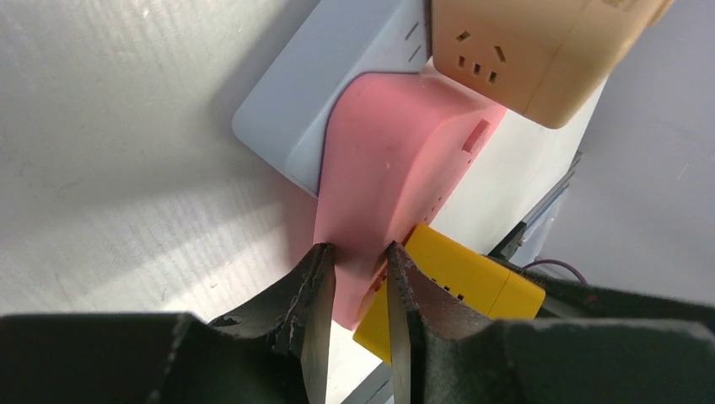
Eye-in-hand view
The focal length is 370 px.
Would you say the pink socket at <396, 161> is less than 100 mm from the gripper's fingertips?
Yes.
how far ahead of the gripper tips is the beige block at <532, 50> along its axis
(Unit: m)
Looks like 0.020 m.
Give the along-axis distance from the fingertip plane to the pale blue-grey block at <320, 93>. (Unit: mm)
13 mm from the fingertips.
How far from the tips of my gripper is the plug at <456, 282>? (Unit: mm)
Something like 41 mm.
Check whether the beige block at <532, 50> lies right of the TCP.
Yes.
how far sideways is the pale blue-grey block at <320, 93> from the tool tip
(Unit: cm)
1.1 cm left or so.
